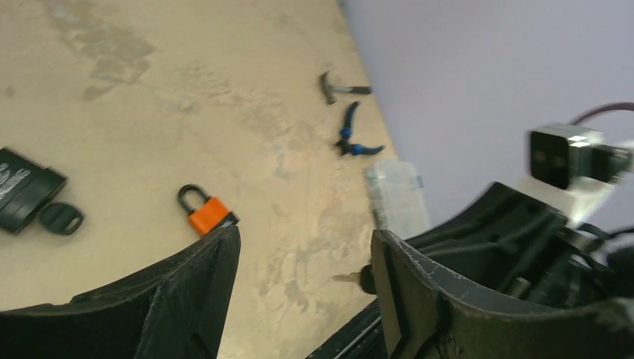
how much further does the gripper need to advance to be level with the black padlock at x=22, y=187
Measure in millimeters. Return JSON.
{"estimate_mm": 84}
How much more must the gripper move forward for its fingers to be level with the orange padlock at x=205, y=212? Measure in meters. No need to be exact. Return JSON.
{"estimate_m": 0.13}
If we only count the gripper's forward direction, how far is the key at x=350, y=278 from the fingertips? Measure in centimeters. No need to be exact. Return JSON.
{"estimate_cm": 15}
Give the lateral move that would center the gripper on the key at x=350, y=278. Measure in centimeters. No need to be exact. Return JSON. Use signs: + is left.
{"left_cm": -5}
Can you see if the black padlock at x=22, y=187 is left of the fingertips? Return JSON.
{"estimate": true}
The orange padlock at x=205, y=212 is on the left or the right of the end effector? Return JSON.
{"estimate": "left"}
